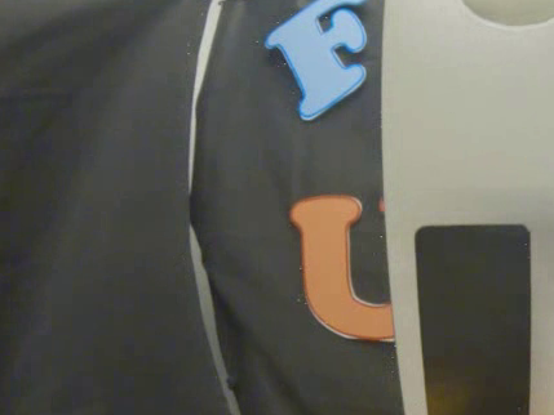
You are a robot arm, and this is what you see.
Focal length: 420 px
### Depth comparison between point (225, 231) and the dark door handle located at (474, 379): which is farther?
point (225, 231)

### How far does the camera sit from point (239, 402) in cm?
95.2 centimeters

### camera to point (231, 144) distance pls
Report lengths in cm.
100.7 centimeters

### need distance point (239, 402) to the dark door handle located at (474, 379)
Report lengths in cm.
98.7 centimeters

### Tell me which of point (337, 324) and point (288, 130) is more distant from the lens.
point (288, 130)

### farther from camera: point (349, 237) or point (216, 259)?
point (216, 259)

